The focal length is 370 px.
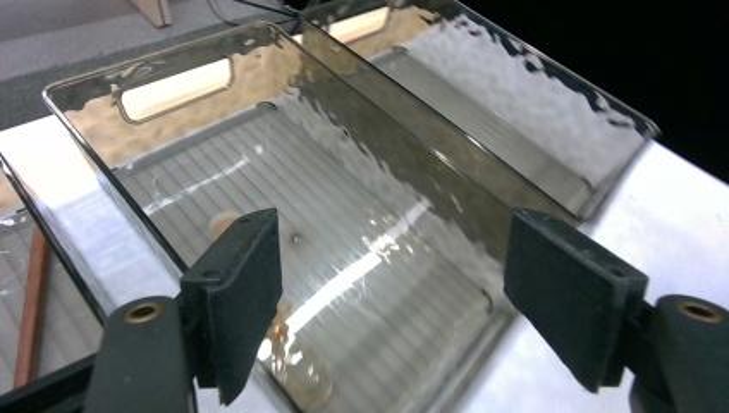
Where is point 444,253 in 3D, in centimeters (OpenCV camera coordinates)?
(5.9, 3.5, 27.7)

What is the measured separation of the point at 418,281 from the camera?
26.1cm

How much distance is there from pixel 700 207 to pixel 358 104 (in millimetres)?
359

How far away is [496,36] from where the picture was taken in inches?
13.60

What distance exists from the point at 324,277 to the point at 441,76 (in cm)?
27.5

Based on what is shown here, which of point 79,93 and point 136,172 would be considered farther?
point 136,172

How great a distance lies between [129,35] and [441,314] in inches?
66.24

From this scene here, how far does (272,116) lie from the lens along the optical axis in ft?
1.079

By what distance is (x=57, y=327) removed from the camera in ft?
0.668

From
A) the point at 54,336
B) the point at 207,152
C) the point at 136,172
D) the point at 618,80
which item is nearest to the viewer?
the point at 54,336

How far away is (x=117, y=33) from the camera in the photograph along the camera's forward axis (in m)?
1.417

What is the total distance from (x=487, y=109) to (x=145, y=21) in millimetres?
1629

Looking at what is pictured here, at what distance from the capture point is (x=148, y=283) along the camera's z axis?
0.227 metres

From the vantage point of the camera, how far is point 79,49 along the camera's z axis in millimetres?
1333

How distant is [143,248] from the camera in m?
0.239

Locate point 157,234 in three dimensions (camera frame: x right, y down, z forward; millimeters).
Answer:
(-93, 12, 166)

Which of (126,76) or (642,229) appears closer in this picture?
(126,76)

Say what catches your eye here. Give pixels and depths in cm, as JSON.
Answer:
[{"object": "brown wooden handle", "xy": [31, 302], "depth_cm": 20.3}]
